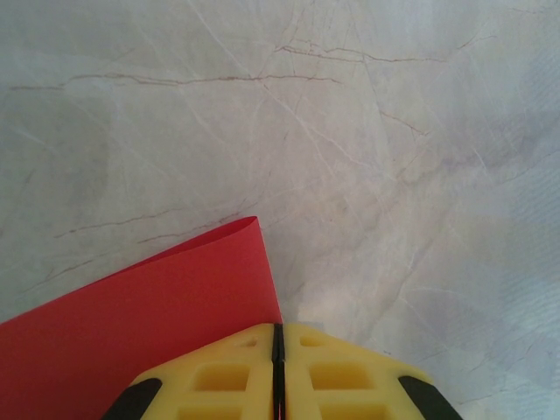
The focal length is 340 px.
how do i move the hand so it points straight at the marble seen at <383, 131>, left/right and up/down
Use mm. Leave out the unit. Use signs: + is right and up.
(33, 48)
Say whether the red paper seen at <73, 352> is less than 25 millimetres from the pincer tips.
No.
how far do I still have to push forward to be even with the marble seen at <383, 131>
Use mm. Leave out the unit.
40
